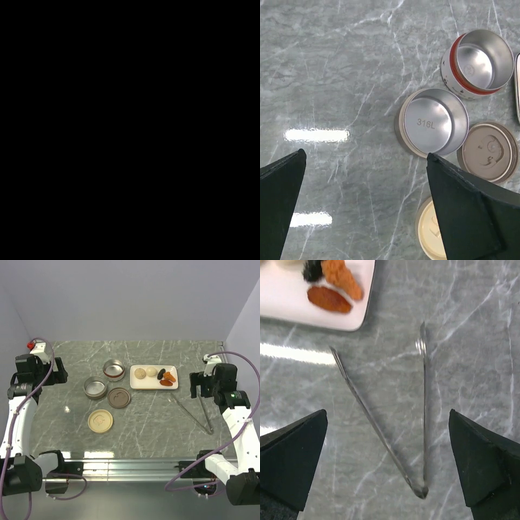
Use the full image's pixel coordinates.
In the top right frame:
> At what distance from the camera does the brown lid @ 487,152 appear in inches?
16.2
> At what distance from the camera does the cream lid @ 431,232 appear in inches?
14.4
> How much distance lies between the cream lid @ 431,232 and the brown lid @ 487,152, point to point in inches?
7.1
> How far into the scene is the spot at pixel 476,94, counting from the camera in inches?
14.8
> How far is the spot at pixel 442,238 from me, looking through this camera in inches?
4.6
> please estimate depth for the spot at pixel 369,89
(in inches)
14.8
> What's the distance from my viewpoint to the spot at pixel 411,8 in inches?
16.3
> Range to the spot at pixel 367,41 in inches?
15.2
